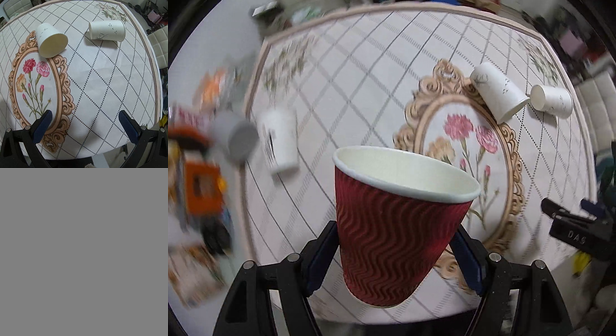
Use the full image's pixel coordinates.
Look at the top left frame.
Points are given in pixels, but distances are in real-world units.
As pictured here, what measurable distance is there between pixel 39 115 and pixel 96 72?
0.199 meters

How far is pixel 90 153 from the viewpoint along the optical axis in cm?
18.9

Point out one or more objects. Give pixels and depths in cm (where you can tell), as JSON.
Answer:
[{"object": "cream padded chair", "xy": [167, 49]}, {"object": "white diamond-grid cloth", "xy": [105, 80], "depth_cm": 21.0}]

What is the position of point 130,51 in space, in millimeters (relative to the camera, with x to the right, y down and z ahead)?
(159, -115, 225)

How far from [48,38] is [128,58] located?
0.238m

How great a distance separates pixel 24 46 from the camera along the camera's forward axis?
0.196 metres

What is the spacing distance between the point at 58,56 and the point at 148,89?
32.1 centimetres

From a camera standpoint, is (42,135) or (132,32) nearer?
(42,135)

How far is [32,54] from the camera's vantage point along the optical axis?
0.648 feet

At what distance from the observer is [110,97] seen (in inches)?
8.17

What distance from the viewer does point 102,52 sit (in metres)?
0.215

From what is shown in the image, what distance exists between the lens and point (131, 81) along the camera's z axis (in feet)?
0.712

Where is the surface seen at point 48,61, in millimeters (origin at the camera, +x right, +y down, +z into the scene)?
(-100, -65, 200)

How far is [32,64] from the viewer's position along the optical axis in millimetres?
196

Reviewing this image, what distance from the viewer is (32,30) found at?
0.202m

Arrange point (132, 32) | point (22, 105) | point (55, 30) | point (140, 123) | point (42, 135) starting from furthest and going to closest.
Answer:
point (132, 32) → point (140, 123) → point (22, 105) → point (55, 30) → point (42, 135)

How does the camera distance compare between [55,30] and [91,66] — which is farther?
[91,66]

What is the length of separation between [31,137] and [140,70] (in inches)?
12.48
